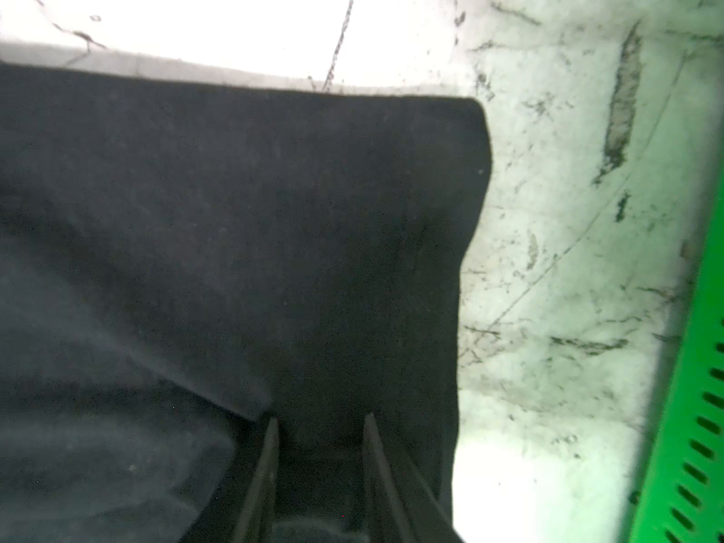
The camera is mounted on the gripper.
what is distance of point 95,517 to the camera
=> around 85 mm
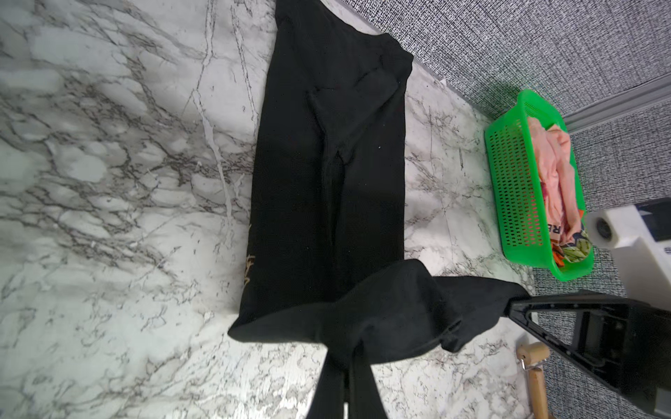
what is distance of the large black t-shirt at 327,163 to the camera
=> around 304 mm
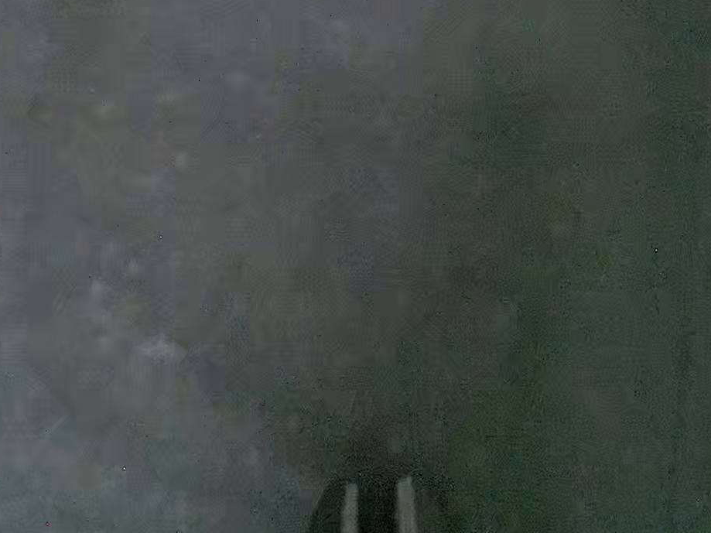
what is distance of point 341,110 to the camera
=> around 89 mm
